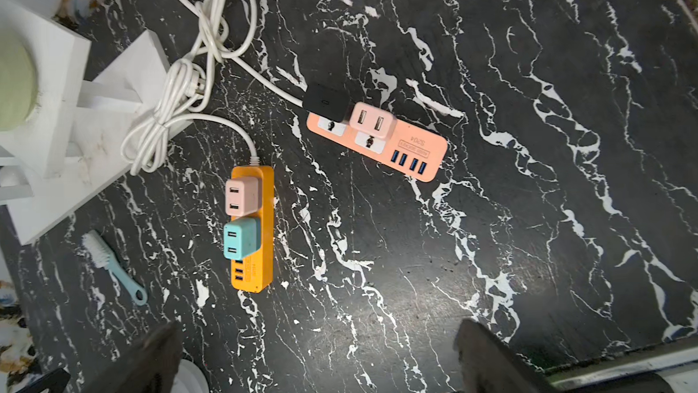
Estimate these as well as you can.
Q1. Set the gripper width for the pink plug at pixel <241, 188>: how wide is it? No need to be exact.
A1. ~0.04 m.

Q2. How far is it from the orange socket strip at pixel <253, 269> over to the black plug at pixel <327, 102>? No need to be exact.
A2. ~0.23 m.

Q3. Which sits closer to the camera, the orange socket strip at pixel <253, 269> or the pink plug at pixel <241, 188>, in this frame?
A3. The pink plug.

